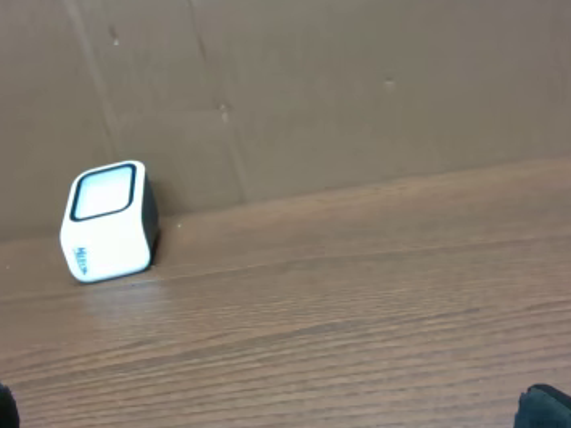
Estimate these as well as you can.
nearer of the brown cardboard wall @ (404, 60) and the spot at pixel (365, 325) - the spot at pixel (365, 325)
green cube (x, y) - not in view
